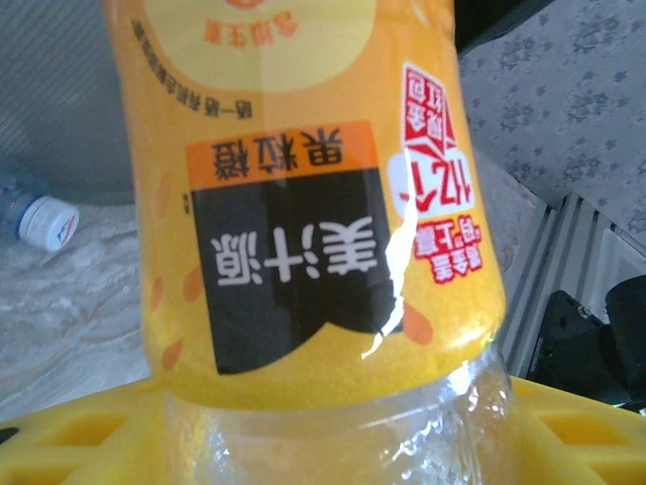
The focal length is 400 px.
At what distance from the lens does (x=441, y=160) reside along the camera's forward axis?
0.207ft

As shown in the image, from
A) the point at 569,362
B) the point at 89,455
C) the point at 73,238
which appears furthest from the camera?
the point at 569,362

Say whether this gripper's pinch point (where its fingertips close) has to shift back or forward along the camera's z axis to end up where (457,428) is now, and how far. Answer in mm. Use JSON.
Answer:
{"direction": "back", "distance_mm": 29}

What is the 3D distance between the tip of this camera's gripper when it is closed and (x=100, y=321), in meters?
0.223

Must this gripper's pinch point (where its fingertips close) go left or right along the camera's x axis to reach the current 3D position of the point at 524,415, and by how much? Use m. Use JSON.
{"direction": "right", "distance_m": 0.032}

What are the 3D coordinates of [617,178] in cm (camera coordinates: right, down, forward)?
(40.0, -8.9, 54.2)

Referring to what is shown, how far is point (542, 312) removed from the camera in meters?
0.423

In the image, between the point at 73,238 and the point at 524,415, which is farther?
the point at 73,238

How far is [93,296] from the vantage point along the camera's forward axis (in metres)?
0.264

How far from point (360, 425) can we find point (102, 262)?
27.4 centimetres

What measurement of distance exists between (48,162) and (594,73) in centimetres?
58.9

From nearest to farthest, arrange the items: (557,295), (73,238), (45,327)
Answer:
(45,327) < (73,238) < (557,295)

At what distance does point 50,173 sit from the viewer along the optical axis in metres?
0.270

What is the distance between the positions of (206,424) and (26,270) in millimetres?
263

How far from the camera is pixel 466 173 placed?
6.7cm

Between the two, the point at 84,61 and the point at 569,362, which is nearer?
the point at 84,61

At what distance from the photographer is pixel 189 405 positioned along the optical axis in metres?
0.065

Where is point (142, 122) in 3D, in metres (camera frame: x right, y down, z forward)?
(-0.031, -0.020, 0.065)

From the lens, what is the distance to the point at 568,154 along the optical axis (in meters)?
0.558

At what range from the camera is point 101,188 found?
11.39 inches

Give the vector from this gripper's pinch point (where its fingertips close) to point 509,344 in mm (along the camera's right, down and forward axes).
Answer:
(176, 64, 292)

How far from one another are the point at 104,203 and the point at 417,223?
0.302 m

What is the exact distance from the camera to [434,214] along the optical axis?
6.1 centimetres

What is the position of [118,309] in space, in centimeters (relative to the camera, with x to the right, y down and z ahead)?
(-14.1, 4.5, 26.5)

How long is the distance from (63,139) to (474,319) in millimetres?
278

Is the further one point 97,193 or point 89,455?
point 97,193

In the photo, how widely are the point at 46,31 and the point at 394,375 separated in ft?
0.770
